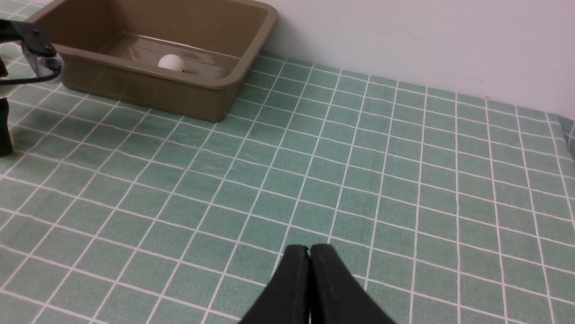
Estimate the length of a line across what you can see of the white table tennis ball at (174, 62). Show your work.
Physical size ≈ 3.8 cm
Edge pixels: (160, 59), (184, 65)
Size in the image = √((184 − 160)² + (65 − 59)²) = 25 px
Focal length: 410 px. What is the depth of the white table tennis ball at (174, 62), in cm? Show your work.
Depth = focal length × physical size / size in the image = 410 × 3.8 / 25 = 62.3 cm
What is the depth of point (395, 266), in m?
0.45
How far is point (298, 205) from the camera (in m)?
0.49
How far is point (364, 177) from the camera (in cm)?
53.7
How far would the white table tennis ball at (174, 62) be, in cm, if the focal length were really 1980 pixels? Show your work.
Depth = focal length × physical size / size in the image = 1980 × 3.8 / 25 = 301.0 cm
